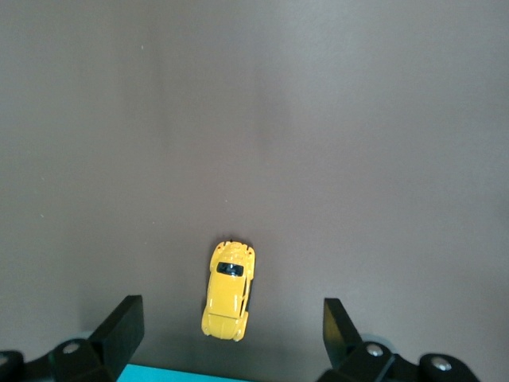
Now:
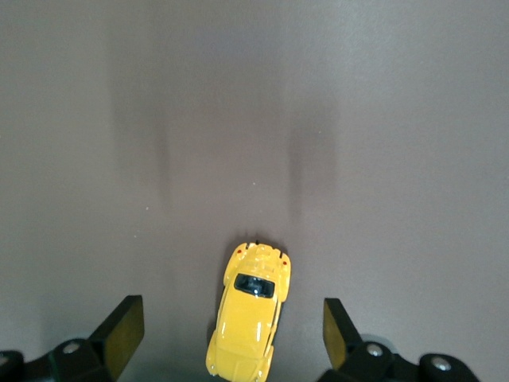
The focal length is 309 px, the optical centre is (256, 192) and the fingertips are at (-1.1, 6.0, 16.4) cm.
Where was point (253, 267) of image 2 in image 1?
[229, 257]
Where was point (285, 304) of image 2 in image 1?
[253, 281]
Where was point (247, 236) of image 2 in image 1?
[224, 237]
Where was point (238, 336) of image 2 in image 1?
[222, 305]
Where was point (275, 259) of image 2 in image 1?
[243, 251]
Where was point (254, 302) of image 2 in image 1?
[231, 281]
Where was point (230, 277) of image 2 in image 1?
[213, 265]
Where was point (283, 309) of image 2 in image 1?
[252, 285]
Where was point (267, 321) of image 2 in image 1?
[240, 292]
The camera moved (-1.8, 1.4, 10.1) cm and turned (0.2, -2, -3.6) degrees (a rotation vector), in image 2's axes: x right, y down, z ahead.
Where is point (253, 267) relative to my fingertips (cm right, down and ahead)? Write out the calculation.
In image 1: (229, 257)
Lens distortion: small
With the camera's turn undone = (229, 257) rotated by (-0.2, 2, 3.6) degrees = (236, 256)
Disparity in x = 236 − 253 = -17 px
Pixels from centre = 236 − 256 = -20 px
Depth = (focal length × move right − pixels from centre × move ahead) ÷ disparity = (309 × (-1.8) − (-20) × 10.1) ÷ (-17) = (-556.2 − (-202)) ÷ (-17) = -354.2 ÷ (-17) = 20.8 cm
Right of the camera = (x − centre x) × depth ÷ focal length = (253 − 256) × 20.8 ÷ 309 = -0.2 cm
Down from the camera = (y − centre y) × depth ÷ focal length = (267 − 192) × 20.8 ÷ 309 = 5.0 cm
From the fingertips = (right, down, depth) − fingertips = (-0.2, 5.0, 20.8) − (-1.1, 6.0, 16.4) = (0.9, -1.0, 4.4) cm
Would closing now pinch that exact spot? no
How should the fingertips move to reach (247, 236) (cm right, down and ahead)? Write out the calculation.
In image 1: (224, 237)
Lens distortion: small, but the point shifts too little to triangulate reliably
Estimated depth ≈ 23.1 cm
Right of the camera = (x − centre x) × depth ÷ focal length = (247 − 256) × 23.1 ÷ 309 = -0.7 cm
Down from the camera = (y − centre y) × depth ÷ focal length = (236 − 192) × 23.1 ÷ 309 = 3.3 cm
From the fingertips = (right, down, depth) − fingertips = (-0.7, 3.3, 23.1) − (-1.1, 6.0, 16.4) = (0.4, -2.7, 6.7) cm
Would closing now pinch that exact spot? no
